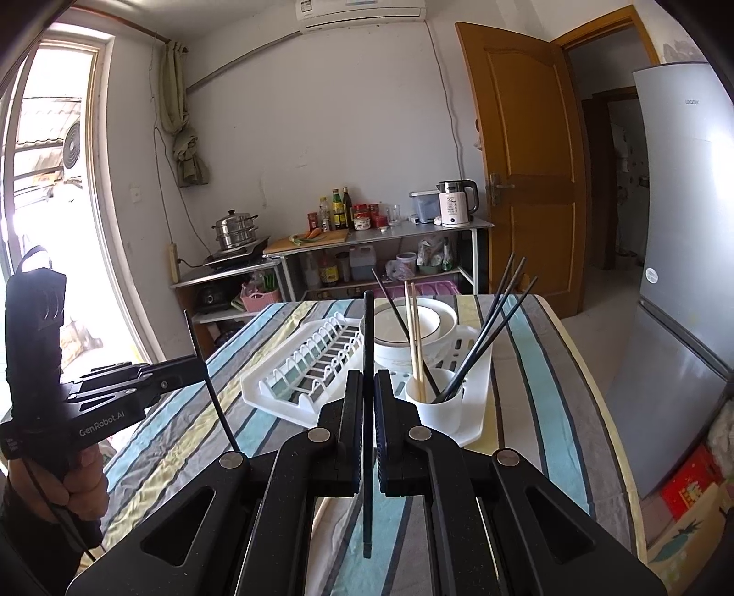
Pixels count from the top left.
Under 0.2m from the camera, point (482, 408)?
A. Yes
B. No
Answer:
B
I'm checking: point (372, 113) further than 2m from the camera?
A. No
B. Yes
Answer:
A
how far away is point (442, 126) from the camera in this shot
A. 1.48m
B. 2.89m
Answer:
A
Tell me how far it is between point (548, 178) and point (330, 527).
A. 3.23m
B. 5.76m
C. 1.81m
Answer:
C
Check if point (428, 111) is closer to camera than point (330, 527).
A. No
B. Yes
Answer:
A
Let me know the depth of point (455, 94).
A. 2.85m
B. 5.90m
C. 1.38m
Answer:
C
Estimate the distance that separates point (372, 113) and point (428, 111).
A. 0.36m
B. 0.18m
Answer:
A
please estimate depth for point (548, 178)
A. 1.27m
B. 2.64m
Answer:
A
